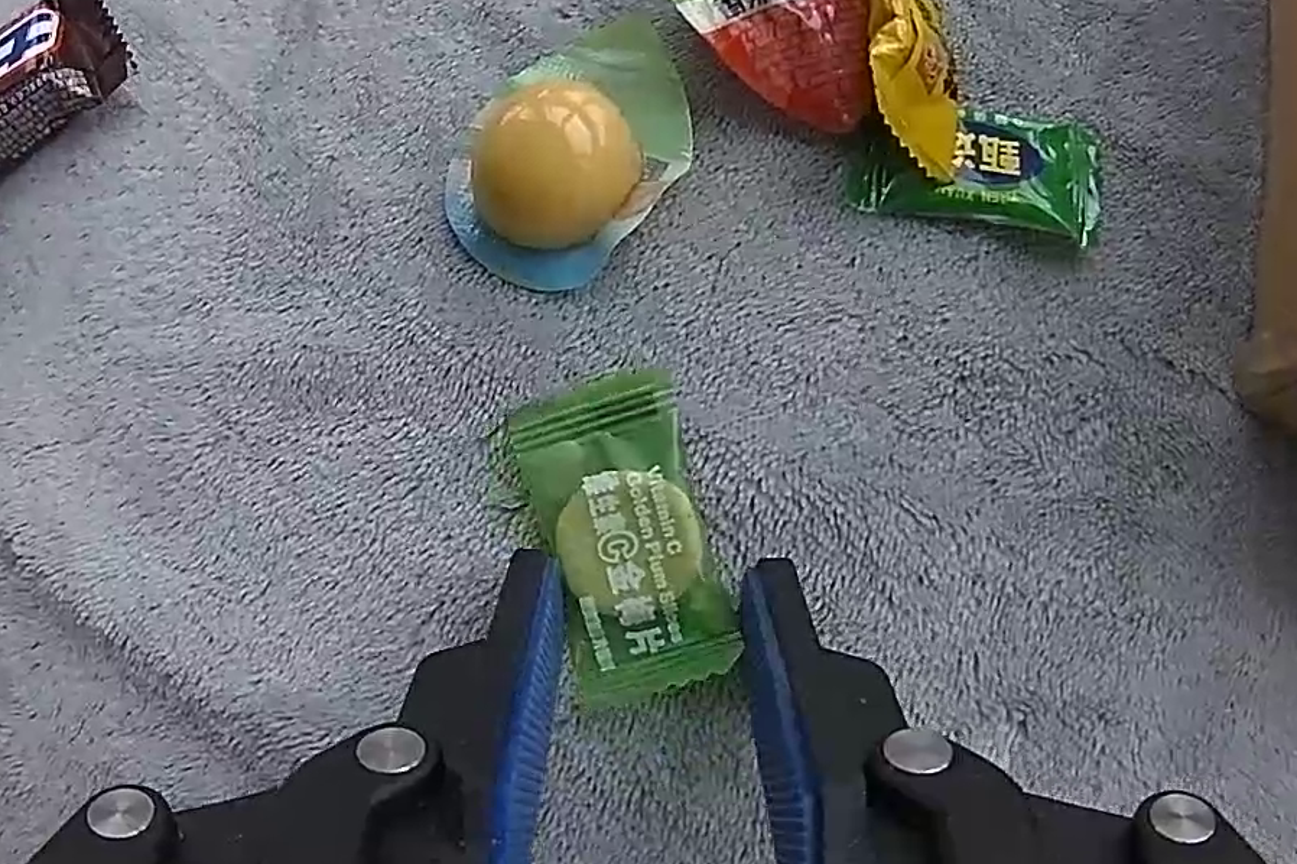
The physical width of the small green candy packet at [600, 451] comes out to 2 centimetres.
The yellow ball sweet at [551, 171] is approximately 3 centimetres in width.
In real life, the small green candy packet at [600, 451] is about 5 centimetres long.
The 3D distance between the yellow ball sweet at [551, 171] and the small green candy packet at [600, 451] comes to 4 centimetres.
